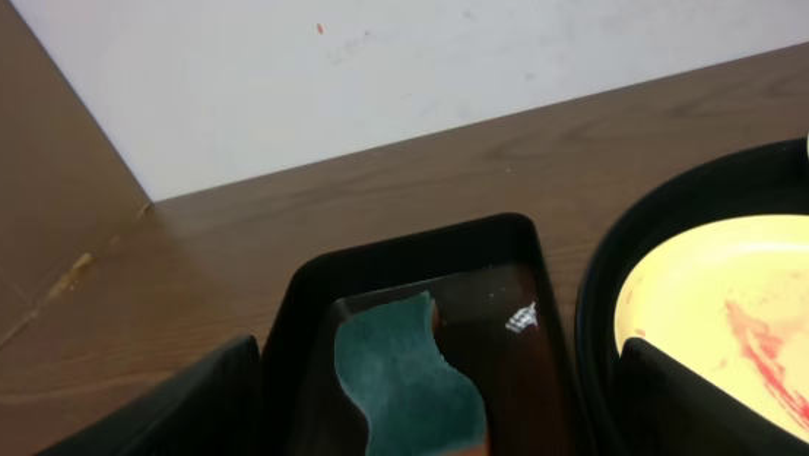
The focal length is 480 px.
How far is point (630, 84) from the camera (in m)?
0.565
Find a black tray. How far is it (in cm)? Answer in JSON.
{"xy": [754, 183], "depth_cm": 35.5}
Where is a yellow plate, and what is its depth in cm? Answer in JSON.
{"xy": [761, 295], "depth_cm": 27.5}
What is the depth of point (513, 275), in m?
0.352
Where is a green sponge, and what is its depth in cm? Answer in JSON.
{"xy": [416, 399], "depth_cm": 25.7}
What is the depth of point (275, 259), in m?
0.466
